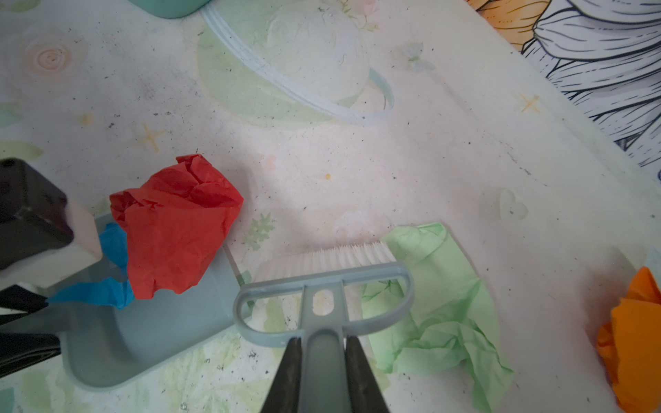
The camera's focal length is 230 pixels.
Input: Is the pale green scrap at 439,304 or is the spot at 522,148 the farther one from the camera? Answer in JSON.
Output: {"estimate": "spot at 522,148"}
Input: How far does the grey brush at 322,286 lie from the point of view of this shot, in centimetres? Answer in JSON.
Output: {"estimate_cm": 12.0}
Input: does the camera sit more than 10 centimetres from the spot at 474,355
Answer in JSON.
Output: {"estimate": true}
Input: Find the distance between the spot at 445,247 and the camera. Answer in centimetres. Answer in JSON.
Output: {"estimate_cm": 20.5}
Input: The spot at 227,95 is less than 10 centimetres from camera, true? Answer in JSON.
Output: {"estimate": false}
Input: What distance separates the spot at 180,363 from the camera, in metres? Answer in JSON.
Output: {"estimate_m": 0.182}
